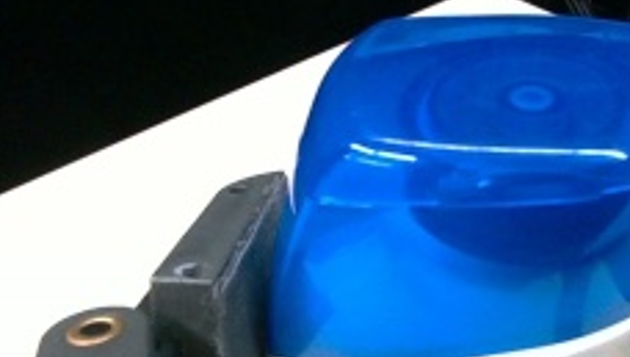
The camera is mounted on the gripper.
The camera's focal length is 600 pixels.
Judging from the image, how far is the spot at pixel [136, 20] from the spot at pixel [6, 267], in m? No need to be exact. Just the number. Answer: 0.57
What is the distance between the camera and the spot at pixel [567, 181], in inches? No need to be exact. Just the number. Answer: 2
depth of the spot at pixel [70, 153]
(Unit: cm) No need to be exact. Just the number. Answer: 93
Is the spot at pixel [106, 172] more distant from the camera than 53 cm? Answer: no
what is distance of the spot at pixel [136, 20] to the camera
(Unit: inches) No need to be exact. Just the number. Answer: 34
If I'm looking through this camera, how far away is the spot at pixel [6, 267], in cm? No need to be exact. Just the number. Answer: 37
